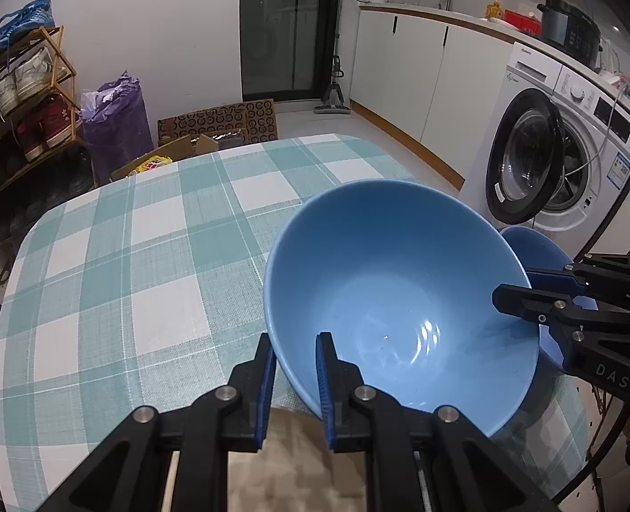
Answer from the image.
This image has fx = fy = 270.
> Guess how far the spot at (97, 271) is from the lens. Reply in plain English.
It's about 250 mm away.
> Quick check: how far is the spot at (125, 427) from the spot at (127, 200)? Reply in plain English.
Close to 393 mm.
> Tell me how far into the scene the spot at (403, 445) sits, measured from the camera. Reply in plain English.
Somewhere near 53 mm.
